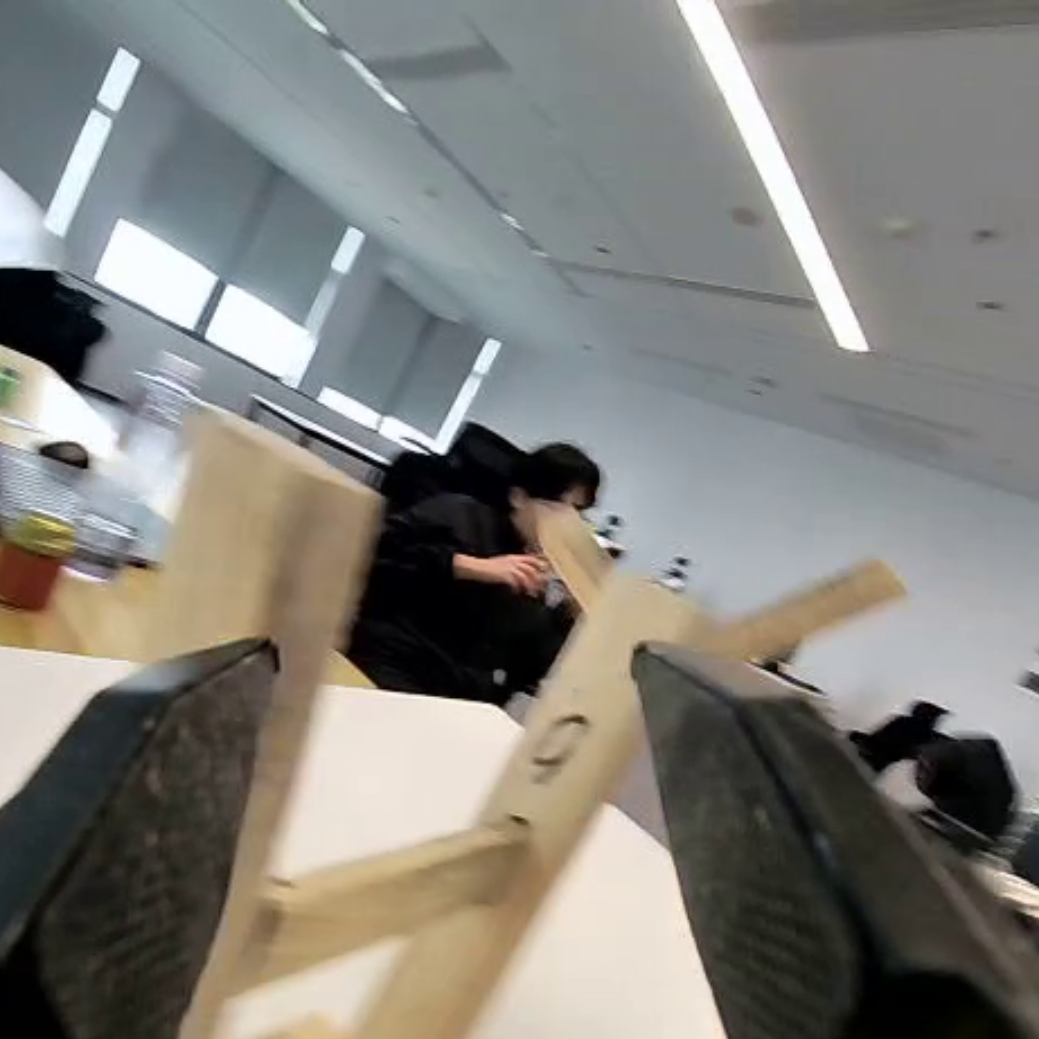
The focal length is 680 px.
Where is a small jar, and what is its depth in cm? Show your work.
Position in the image: (23, 573)
Endpoints: (9, 604), (51, 514)
Size in pixels = sqrt((51 - 9)^2 + (604 - 514)^2) = 99 px
True size: about 7.3 cm
Depth = focal length * true size / size in pixels = 680 * 7.3 / 99 = 50.1 cm
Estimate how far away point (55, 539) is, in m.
0.53
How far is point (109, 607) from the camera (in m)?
0.57
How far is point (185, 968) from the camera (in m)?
0.07
